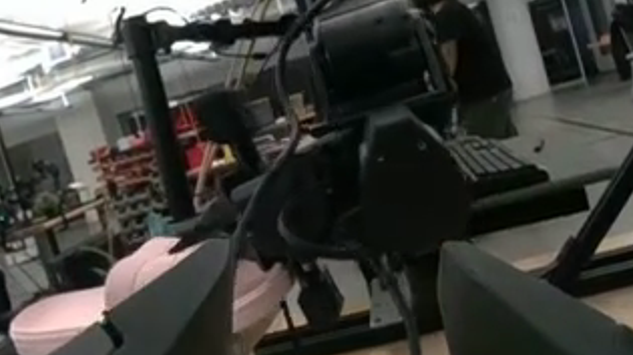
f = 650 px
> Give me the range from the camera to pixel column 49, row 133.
In this image, the depth of pixel column 49, row 133 is roughly 5.109 metres.
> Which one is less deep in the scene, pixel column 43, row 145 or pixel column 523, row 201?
Depth-wise, of pixel column 43, row 145 and pixel column 523, row 201, the nearer is pixel column 523, row 201.
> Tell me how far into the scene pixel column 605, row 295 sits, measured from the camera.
From the viewpoint of this photo, pixel column 605, row 295 is 0.772 metres away.
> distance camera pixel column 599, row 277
The depth of pixel column 599, row 277 is 0.795 metres.
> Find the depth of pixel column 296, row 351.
In camera coordinates, pixel column 296, row 351 has a depth of 0.857 metres.
